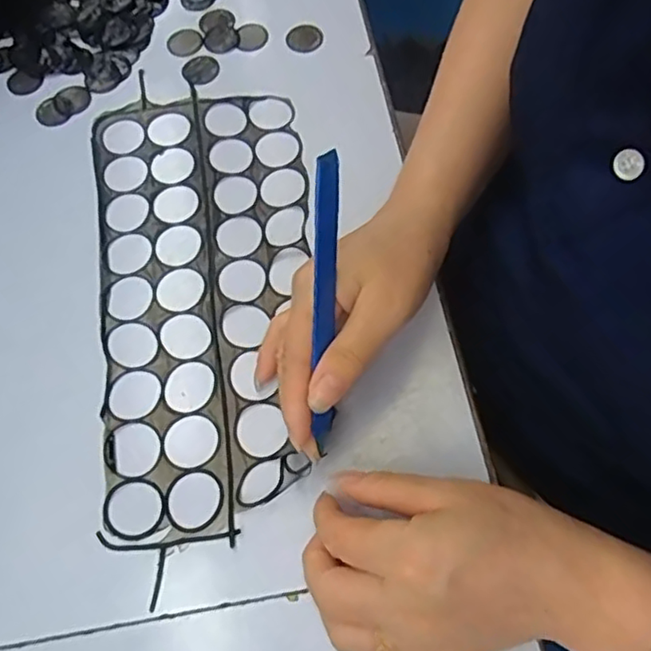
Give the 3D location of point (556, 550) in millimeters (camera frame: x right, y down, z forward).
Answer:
(95, 93, 261)

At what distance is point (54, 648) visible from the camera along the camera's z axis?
323 millimetres

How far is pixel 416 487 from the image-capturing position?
29.9 centimetres

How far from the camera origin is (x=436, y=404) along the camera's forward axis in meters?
0.363

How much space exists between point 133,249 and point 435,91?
214 millimetres

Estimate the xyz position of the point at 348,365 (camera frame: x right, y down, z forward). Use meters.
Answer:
(0.011, 0.019, 0.304)

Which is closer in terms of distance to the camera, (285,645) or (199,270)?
(285,645)

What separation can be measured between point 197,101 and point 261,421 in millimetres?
248

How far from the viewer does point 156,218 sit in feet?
1.397

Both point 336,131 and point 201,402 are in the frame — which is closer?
point 201,402

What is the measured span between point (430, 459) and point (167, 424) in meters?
0.152

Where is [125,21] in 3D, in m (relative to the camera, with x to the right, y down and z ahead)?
(-0.158, -0.240, 0.499)

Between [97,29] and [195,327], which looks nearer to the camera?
[195,327]

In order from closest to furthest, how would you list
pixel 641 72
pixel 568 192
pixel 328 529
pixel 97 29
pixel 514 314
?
pixel 641 72 → pixel 568 192 → pixel 328 529 → pixel 514 314 → pixel 97 29

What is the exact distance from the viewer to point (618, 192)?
0.237 m

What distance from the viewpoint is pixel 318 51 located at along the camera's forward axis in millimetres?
477

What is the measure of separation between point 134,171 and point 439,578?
0.334 metres

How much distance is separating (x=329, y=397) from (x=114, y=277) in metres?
0.185

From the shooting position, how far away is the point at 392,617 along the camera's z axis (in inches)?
10.67

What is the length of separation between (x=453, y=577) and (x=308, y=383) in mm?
108

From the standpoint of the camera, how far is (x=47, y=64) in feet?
1.587

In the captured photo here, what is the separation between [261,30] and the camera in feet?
1.609

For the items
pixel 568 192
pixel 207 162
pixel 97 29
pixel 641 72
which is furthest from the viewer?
pixel 97 29
